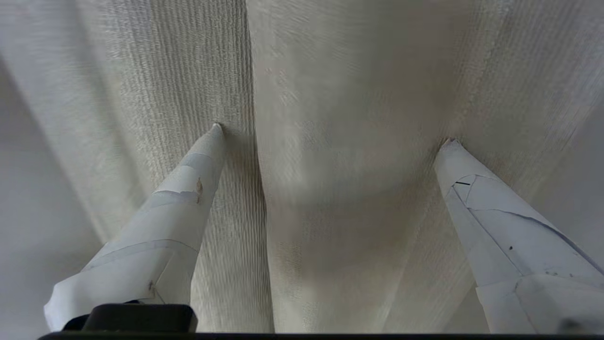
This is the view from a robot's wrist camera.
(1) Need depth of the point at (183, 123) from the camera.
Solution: About 0.186 metres.
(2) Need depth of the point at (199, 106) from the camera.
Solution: About 0.181 metres.
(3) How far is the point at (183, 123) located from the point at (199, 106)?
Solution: They're about 0.015 metres apart.
